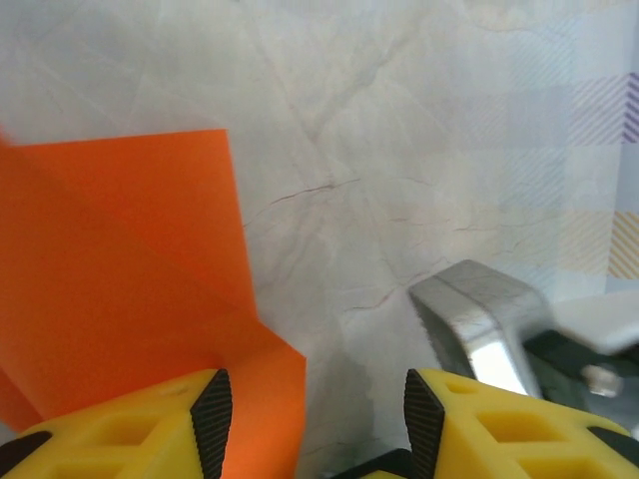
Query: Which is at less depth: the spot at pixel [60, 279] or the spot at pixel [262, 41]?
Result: The spot at pixel [60, 279]
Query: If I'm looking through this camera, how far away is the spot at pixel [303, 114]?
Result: Approximately 4.6 inches
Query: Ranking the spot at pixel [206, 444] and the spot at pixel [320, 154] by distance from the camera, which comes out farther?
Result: The spot at pixel [320, 154]
